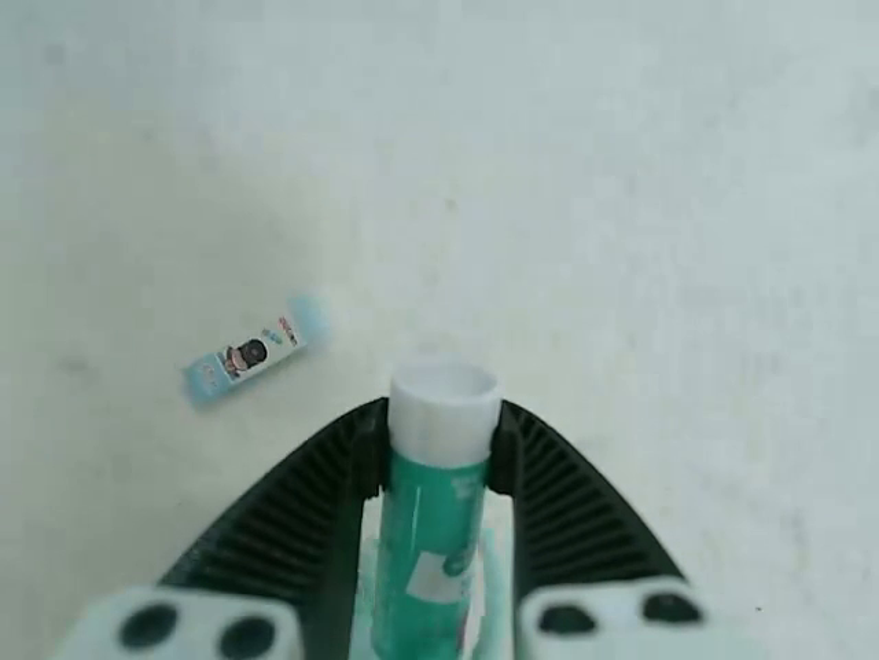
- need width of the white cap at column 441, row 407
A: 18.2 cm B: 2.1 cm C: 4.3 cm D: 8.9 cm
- B
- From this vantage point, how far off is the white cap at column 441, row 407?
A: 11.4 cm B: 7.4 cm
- A
